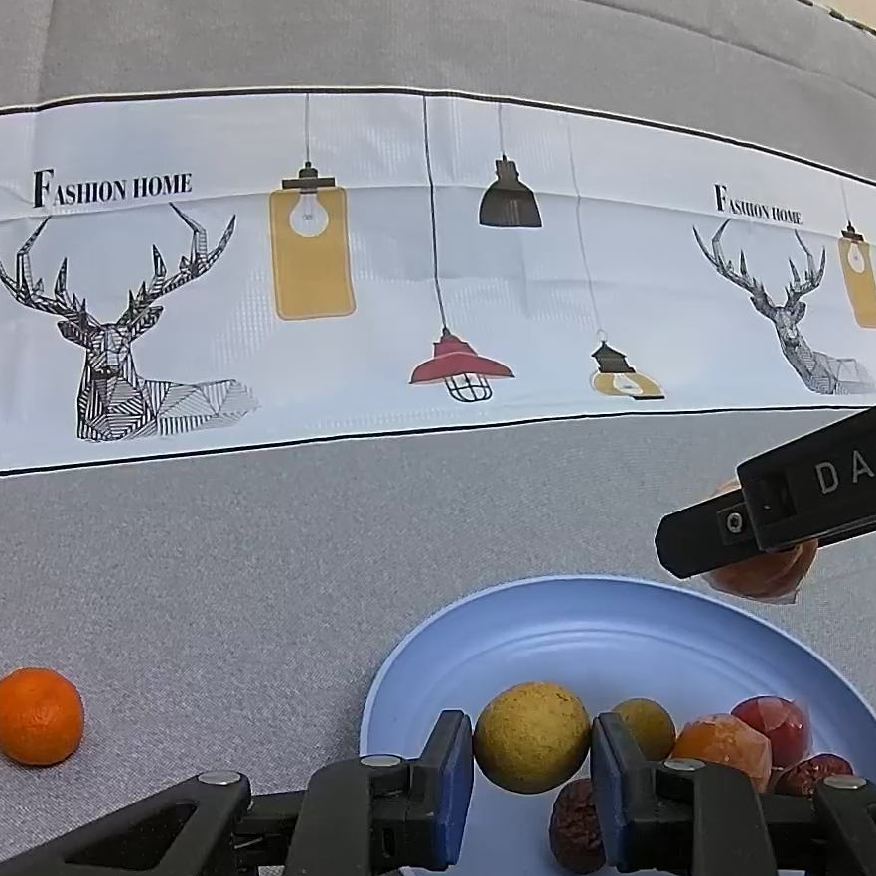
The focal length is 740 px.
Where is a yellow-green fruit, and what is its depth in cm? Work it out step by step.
Pixel: (532, 736)
Edge pixels: (531, 682), (531, 793)
Apparent span = 793 − 682 = 111 px
Real span ≈ 2.2 cm
Distance from the camera = focal length × real span ÷ apparent span = 740 × 2.2 ÷ 111 = 14.7 cm
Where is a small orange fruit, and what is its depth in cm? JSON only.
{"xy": [36, 709], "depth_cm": 20.6}
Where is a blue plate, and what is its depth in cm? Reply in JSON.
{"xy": [609, 638], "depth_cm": 31.7}
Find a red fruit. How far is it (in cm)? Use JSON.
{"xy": [769, 713], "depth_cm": 26.3}
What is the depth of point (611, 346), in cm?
60.5
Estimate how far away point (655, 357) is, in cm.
62.0
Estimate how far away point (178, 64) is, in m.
0.426
